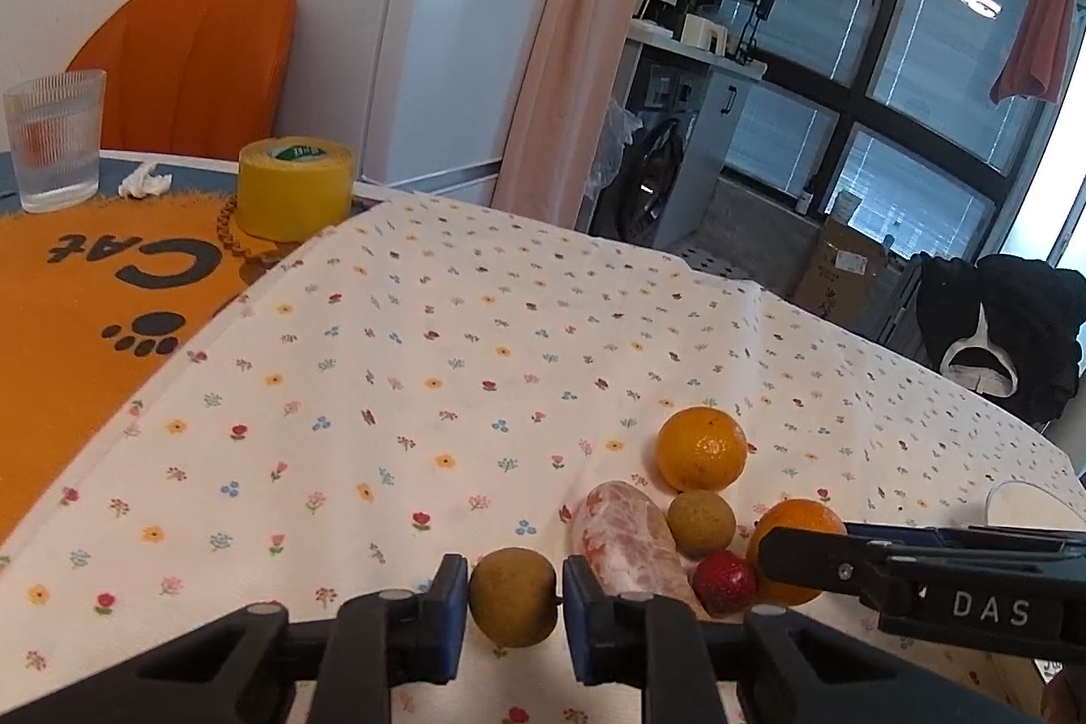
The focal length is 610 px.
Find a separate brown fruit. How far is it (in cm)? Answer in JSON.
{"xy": [513, 581], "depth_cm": 14.0}
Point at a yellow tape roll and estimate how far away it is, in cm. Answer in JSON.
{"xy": [292, 182], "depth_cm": 32.9}
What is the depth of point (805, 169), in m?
2.35
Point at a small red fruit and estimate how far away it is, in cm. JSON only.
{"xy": [724, 581], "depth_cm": 19.8}
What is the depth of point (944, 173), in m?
1.98
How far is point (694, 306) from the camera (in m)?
0.40
